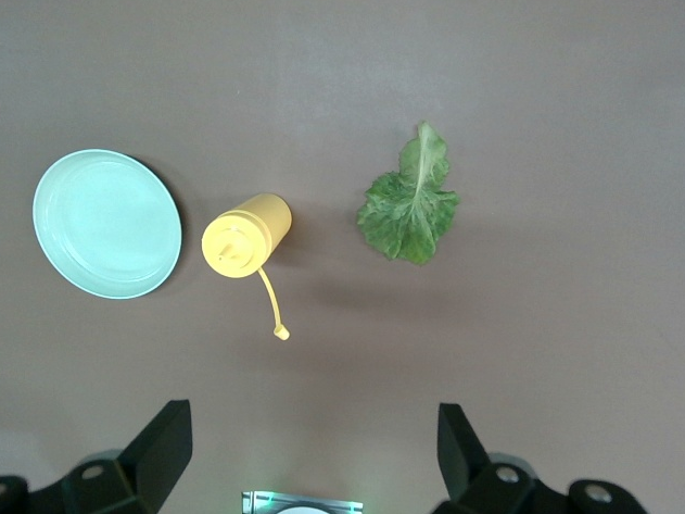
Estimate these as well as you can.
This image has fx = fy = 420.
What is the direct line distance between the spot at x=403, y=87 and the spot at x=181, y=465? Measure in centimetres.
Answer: 47.2
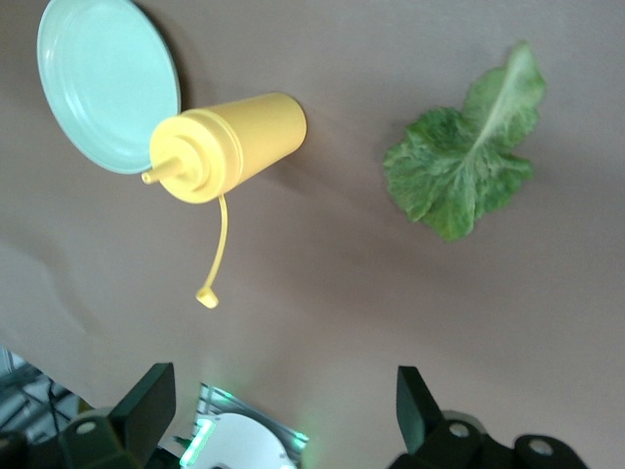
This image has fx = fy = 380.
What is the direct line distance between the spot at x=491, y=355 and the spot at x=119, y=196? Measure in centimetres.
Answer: 52.0
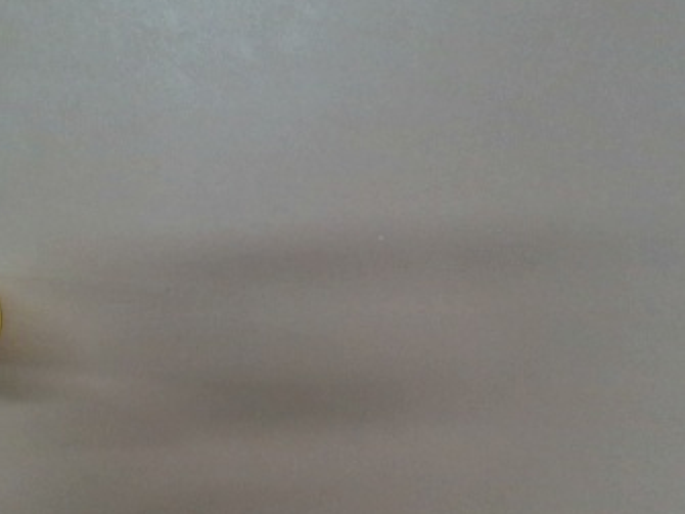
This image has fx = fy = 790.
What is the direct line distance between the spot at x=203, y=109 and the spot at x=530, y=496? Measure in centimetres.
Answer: 36.1
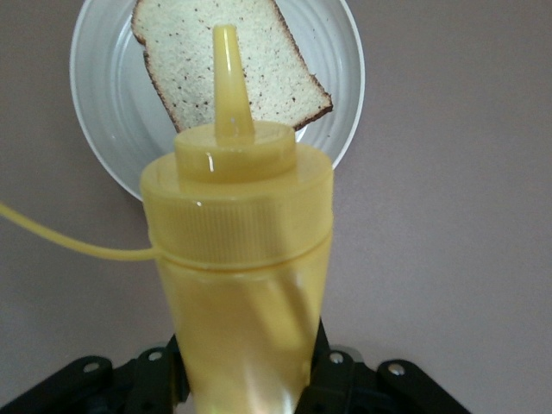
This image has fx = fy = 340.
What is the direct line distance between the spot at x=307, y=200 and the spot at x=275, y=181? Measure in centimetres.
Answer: 15.0
